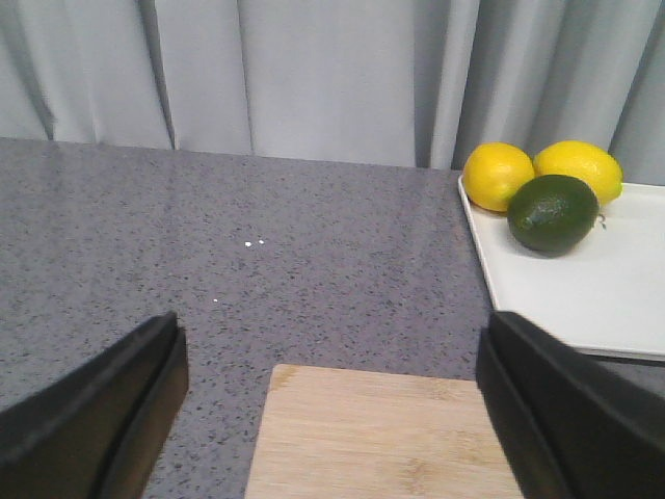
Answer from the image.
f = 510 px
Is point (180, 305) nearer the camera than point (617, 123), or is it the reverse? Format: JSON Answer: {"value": "point (180, 305)"}
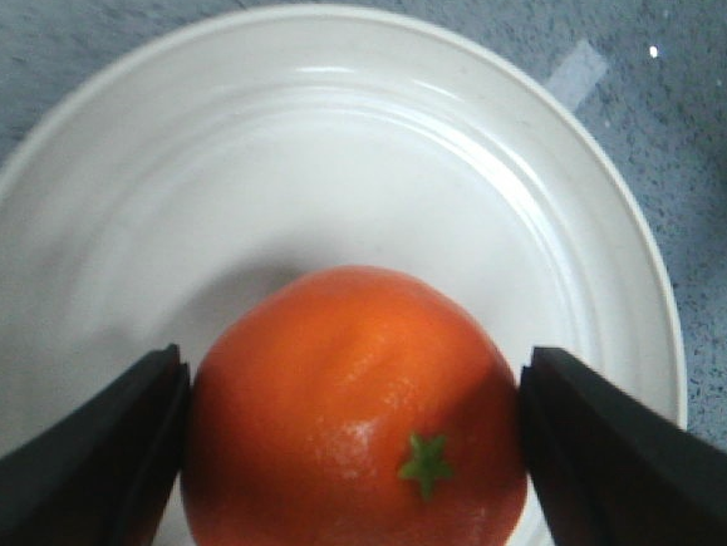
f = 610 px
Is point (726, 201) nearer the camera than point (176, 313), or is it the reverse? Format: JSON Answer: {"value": "point (176, 313)"}
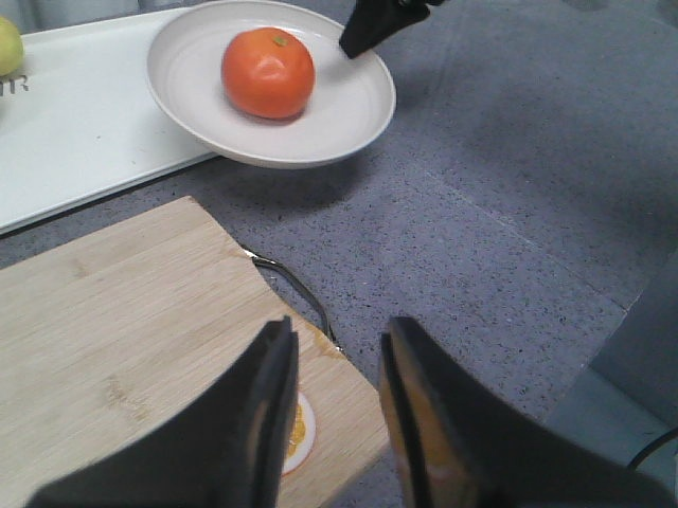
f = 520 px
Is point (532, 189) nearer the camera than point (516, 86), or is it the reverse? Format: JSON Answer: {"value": "point (532, 189)"}
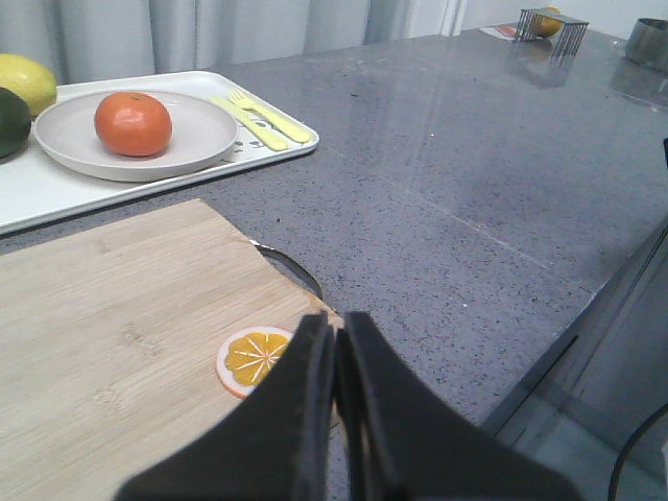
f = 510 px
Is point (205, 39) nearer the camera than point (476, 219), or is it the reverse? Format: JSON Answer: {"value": "point (476, 219)"}
